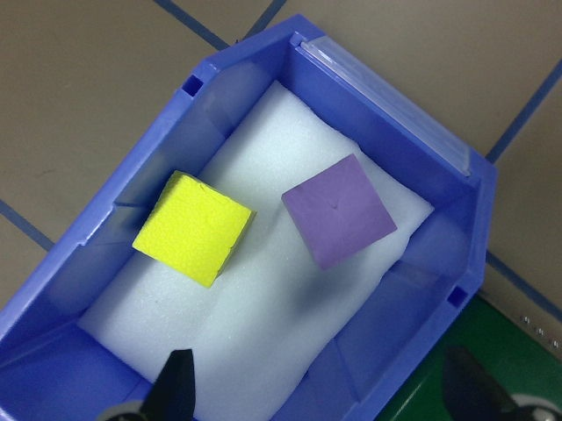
**Camera-to-surface at (114, 92) range? In inches, please.**
14.6 inches

**For this image, is the surface at (97, 94) less than 34 inches away from the camera? Return a boolean.**
true

**Give an estimate of the distance between the surface at (192, 146) and the surface at (500, 294). In inches, please.**
11.8 inches

**need distance the surface at (97, 94) to the surface at (514, 63)
In inches, please.**
15.0 inches

**i need the depth for the surface at (183, 24)
In inches, please.**
14.6 inches

**depth check: the surface at (192, 146) vs the surface at (500, 294), which is farther**
the surface at (500, 294)

**Please report the distance between the lens and the surface at (514, 63). In inches, please.**
14.5 inches

**Checking: how far is the surface at (225, 192) from my camera right now? In inches, please.**
13.3 inches

